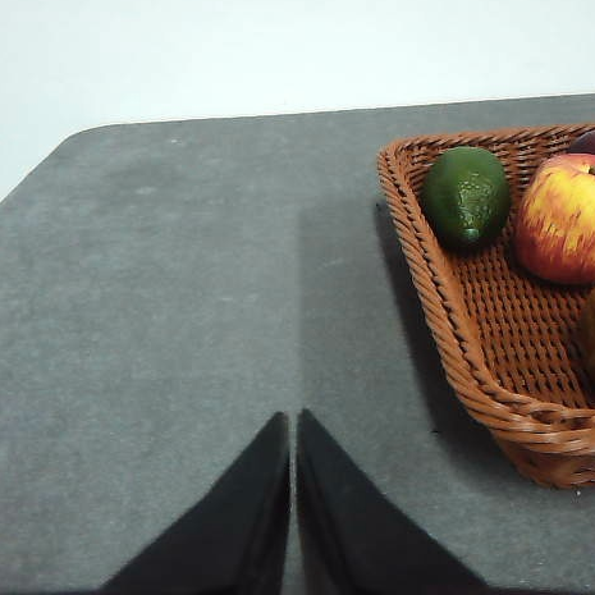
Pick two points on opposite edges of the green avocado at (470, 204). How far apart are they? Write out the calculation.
True size ~ 7.0 cm
Endpoints: (446, 151), (488, 245)
Apparent size = sqrt((488 - 446)**2 + (245 - 151)**2) = 103 px
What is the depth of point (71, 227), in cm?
47.6
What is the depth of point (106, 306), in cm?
37.4
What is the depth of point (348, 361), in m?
0.315
